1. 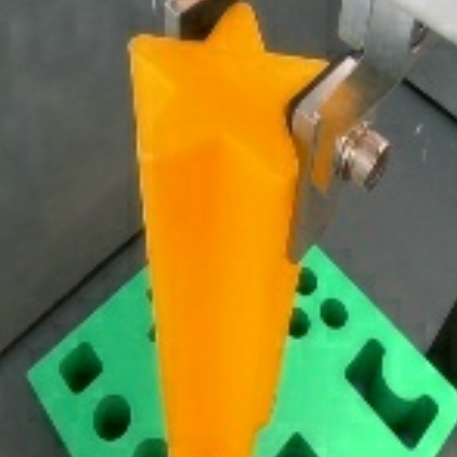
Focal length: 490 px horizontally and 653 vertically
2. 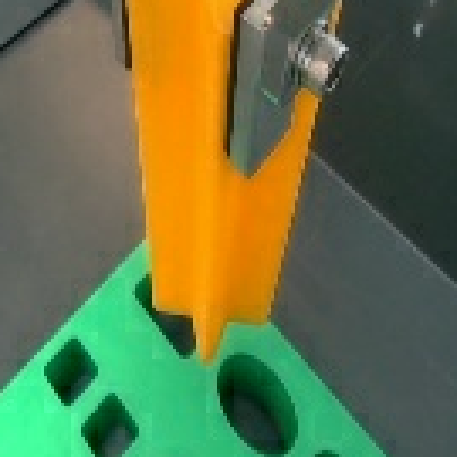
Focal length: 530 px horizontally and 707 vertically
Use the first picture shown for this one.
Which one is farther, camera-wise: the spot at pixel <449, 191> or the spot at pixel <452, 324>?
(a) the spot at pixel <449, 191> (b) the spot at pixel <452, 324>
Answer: (a) the spot at pixel <449, 191>
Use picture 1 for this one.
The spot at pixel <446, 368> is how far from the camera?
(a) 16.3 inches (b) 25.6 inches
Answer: (a) 16.3 inches
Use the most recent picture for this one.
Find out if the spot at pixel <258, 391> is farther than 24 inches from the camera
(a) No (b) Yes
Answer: (a) No
